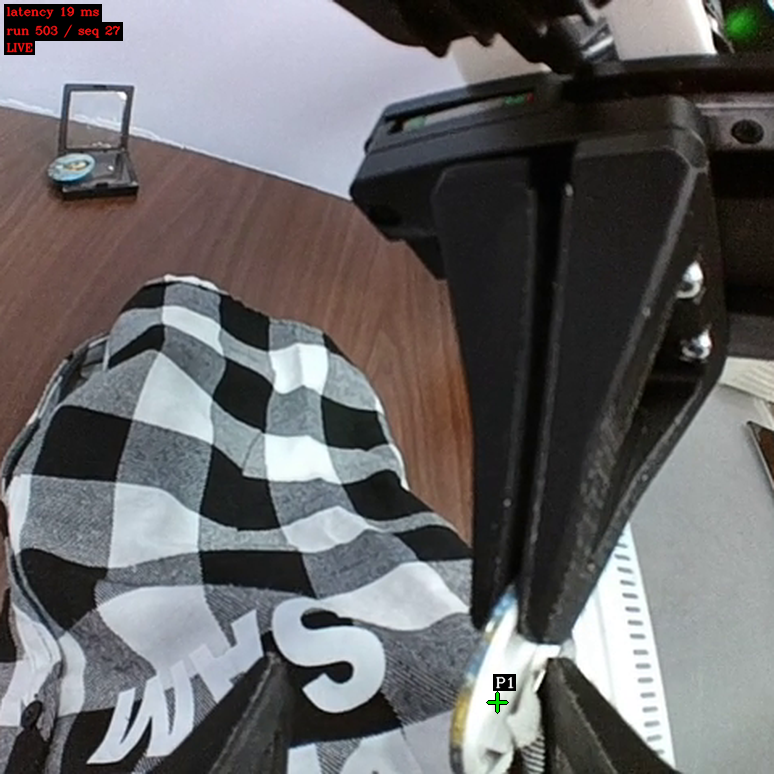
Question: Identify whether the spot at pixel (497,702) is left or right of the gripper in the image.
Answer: right

